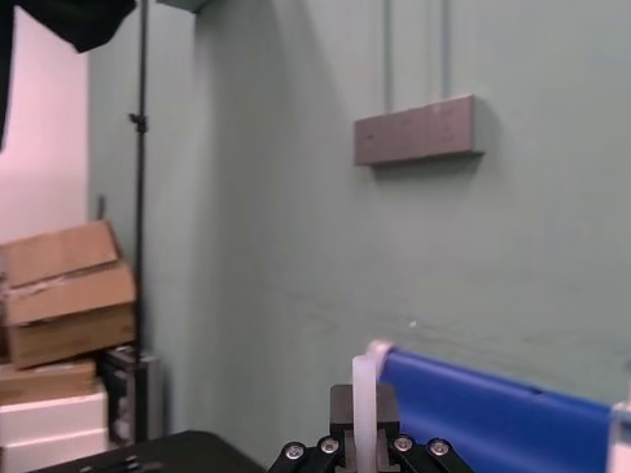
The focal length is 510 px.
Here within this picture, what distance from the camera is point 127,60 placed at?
211.2 centimetres

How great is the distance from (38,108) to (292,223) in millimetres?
1910

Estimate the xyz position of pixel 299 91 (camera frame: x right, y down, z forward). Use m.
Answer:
(-0.035, -0.333, 1.158)

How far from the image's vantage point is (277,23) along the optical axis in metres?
1.222

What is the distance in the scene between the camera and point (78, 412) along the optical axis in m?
1.664

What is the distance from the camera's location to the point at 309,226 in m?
1.138

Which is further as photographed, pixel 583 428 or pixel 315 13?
pixel 315 13

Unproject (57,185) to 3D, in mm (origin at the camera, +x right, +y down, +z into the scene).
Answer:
(-1267, -250, 2526)

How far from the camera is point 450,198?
32.85 inches

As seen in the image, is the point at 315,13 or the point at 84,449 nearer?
the point at 315,13

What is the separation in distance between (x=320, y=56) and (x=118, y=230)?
57.29 inches

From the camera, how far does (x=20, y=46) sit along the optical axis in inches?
95.38

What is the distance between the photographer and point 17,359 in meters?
1.697

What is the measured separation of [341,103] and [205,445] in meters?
0.688

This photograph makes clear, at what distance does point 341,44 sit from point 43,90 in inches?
79.26

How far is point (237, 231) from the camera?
4.548 ft

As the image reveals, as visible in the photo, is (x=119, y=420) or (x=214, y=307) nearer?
(x=214, y=307)

